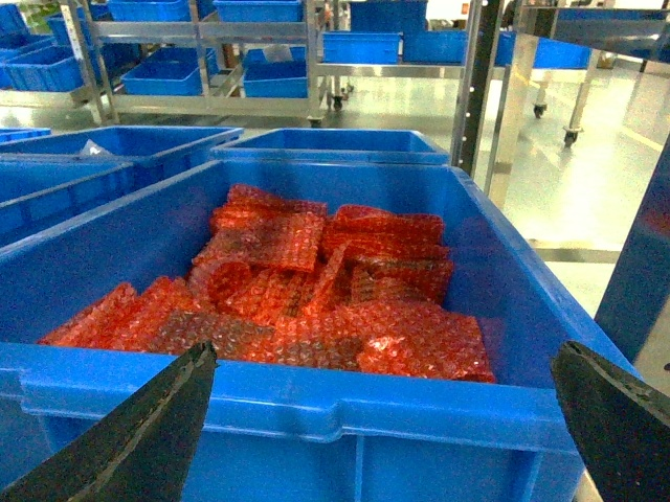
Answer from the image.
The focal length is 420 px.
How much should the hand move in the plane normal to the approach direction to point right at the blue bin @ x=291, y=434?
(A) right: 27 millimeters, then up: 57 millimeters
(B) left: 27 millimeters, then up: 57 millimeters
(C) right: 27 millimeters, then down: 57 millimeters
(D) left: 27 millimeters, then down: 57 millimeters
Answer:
D
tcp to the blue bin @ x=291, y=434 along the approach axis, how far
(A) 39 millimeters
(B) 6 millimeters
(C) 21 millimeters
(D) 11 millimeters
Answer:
C
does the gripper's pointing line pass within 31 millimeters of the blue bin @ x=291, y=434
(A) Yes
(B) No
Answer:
B
